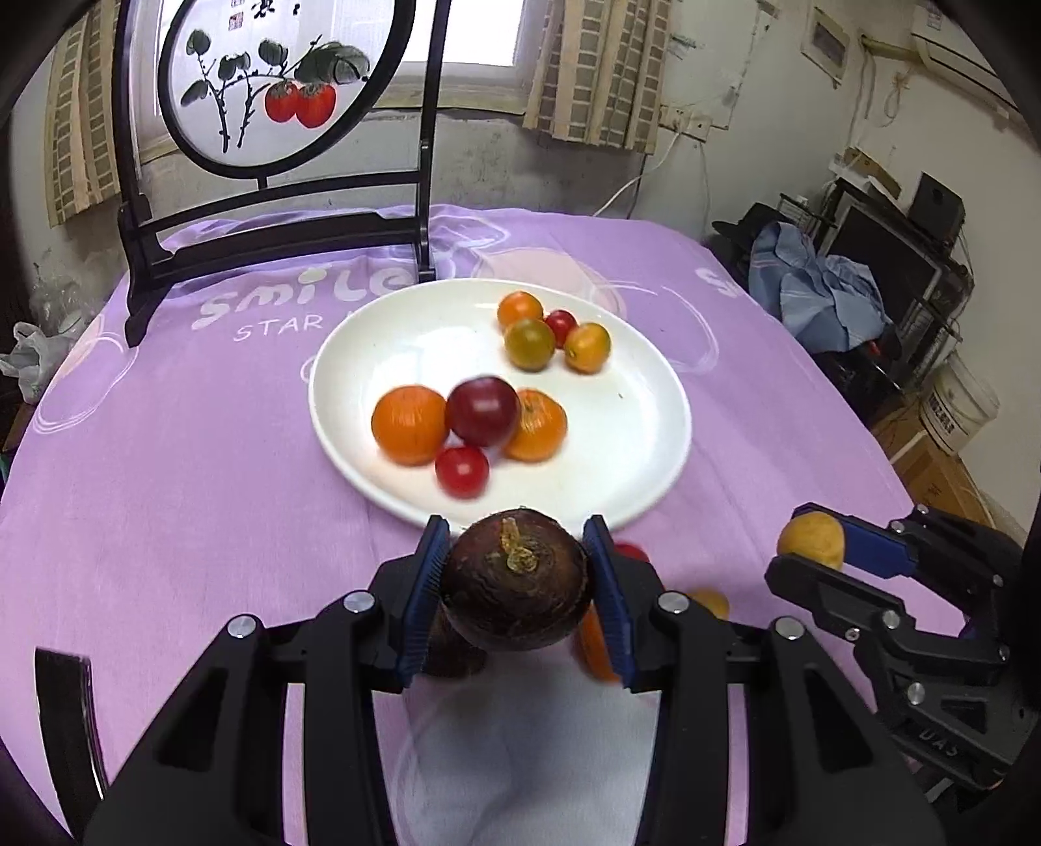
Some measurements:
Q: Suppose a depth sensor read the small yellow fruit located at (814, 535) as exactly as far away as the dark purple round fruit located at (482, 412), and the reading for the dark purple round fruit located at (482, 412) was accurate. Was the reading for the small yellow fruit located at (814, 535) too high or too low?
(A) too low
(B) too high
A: (B)
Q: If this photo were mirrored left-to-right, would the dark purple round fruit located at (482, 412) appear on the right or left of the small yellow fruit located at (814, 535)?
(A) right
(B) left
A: (A)
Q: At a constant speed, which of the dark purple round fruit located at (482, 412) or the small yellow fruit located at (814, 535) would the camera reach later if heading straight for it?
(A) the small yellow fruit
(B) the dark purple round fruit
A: (B)
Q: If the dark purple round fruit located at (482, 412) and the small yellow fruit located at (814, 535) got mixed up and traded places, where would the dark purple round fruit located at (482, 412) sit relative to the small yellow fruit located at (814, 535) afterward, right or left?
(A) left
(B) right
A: (B)
